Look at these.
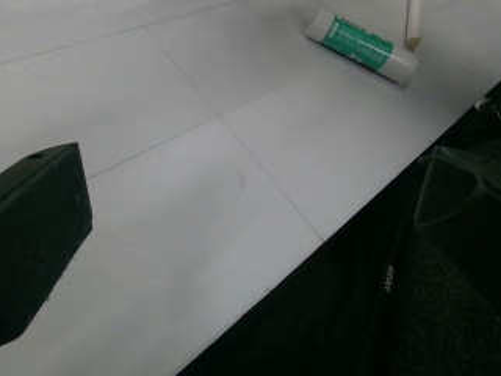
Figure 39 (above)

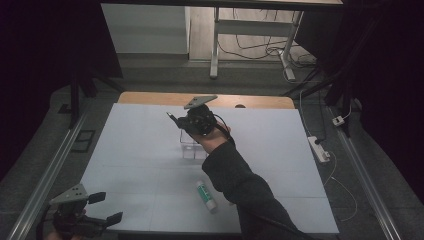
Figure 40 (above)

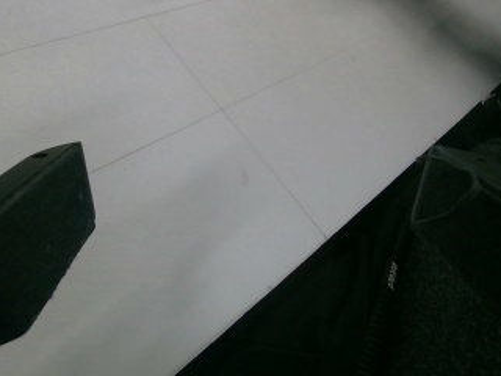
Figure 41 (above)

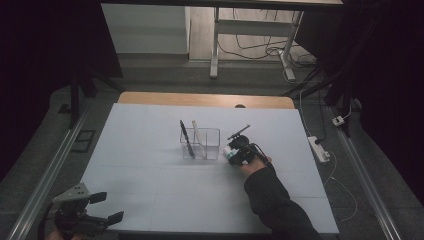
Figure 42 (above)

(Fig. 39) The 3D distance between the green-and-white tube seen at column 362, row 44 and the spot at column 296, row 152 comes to 12.6 centimeters.
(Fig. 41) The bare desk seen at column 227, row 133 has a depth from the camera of 21.8 centimeters.
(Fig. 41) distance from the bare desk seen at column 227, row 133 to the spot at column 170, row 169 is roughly 4.7 centimeters
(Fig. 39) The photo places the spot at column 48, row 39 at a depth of 21.0 centimeters.
